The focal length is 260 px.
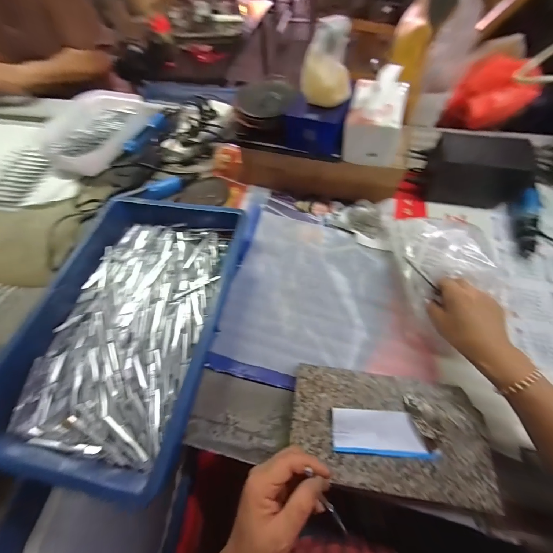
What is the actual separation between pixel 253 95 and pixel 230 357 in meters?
0.48

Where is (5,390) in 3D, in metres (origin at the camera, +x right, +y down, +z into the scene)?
(-0.384, 0.162, 0.361)

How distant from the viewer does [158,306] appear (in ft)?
1.42

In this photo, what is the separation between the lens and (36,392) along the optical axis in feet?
1.26

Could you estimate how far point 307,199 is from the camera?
2.011ft

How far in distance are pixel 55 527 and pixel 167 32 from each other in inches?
77.43

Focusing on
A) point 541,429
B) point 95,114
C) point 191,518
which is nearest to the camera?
point 541,429

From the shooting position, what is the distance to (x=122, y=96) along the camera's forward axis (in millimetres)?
748

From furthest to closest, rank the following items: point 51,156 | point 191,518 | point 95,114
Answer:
point 95,114 > point 51,156 > point 191,518

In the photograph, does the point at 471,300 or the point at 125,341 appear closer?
the point at 471,300

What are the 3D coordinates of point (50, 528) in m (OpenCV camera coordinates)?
(-0.395, 0.440, 0.446)

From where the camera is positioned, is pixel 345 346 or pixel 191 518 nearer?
pixel 345 346

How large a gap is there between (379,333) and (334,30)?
1.482 feet

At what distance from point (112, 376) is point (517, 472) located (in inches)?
21.91

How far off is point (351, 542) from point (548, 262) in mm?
580

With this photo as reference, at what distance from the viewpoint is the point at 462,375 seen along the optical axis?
38.5 cm

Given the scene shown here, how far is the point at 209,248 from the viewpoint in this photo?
0.50 metres

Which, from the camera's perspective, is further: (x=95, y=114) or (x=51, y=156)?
(x=95, y=114)

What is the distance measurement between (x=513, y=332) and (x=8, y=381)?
0.78 m

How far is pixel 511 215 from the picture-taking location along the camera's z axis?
52.3 cm

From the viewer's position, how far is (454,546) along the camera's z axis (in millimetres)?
419

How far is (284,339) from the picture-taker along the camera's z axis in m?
0.42

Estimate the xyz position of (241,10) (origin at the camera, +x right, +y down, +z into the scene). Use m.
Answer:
(-0.216, -1.658, 1.594)
